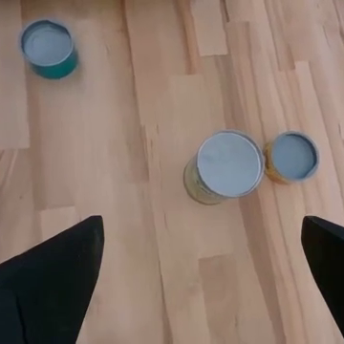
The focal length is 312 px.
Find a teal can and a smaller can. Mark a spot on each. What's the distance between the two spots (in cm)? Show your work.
Teal can: at (47, 48), depth ≈ 37.8 cm
Smaller can: at (292, 157), depth ≈ 39.5 cm
Gap across the image ≈ 33.4 cm
Depth gap = 39.5 - 37.8 = 1.7 cm
Distance = sqrt(gap across the image^2 + depth gap^2) = sqrt(33.4^2 + 1.7^2) = 33.4 cm
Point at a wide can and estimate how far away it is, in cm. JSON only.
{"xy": [226, 167], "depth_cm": 30.9}
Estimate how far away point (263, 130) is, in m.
0.43
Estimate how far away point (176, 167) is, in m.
0.40
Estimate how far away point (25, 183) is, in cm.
37.2
